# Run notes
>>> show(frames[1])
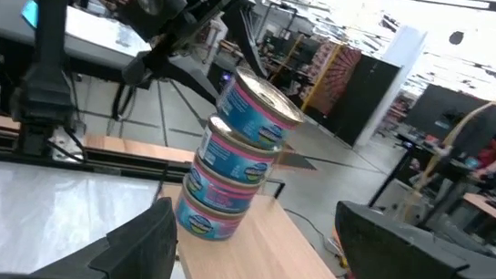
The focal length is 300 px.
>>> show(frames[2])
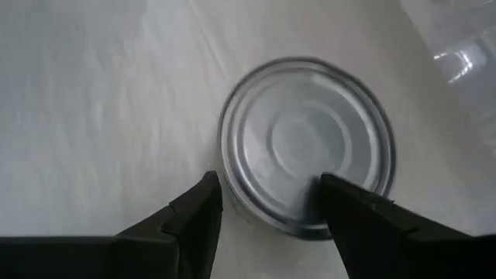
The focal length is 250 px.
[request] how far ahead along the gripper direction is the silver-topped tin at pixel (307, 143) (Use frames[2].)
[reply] 0.014 m ahead.
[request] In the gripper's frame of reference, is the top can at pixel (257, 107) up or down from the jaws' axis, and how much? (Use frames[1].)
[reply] Roughly 0.007 m up.
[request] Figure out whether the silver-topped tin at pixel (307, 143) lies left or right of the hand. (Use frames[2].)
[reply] I'm going with right.
